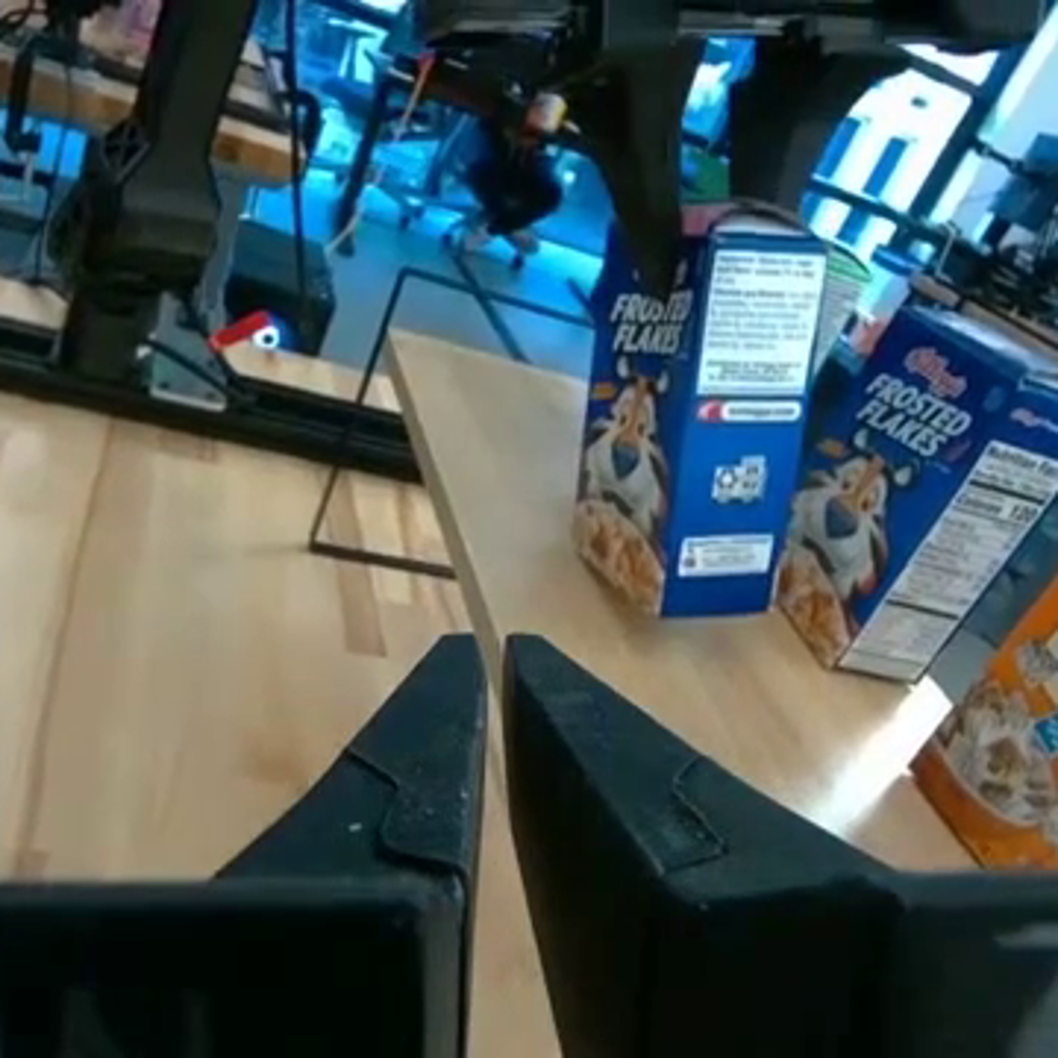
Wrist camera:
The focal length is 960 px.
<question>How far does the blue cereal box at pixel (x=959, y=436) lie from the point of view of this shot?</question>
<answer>approx. 31.8 centimeters</answer>
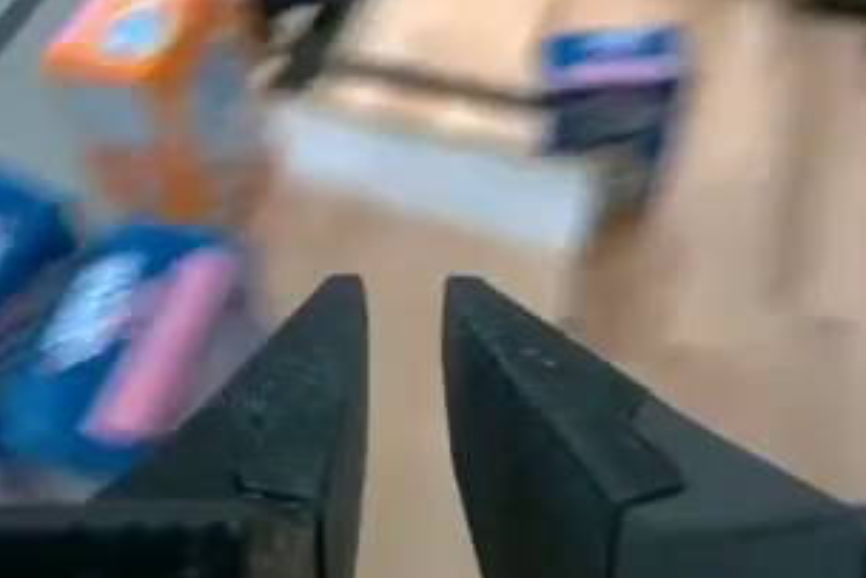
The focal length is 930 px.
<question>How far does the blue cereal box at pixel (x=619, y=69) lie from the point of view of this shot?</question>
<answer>approx. 47.9 centimeters</answer>
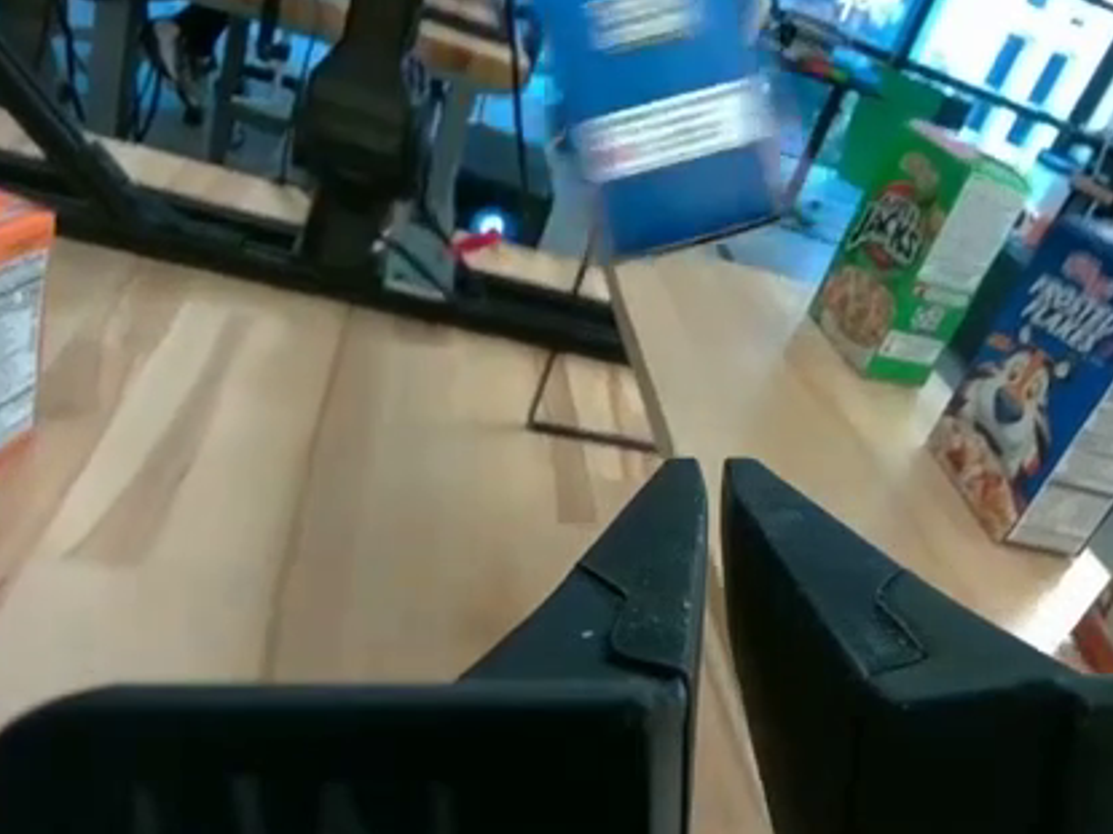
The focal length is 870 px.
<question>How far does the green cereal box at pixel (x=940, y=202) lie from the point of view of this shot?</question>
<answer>approx. 42.5 centimeters</answer>
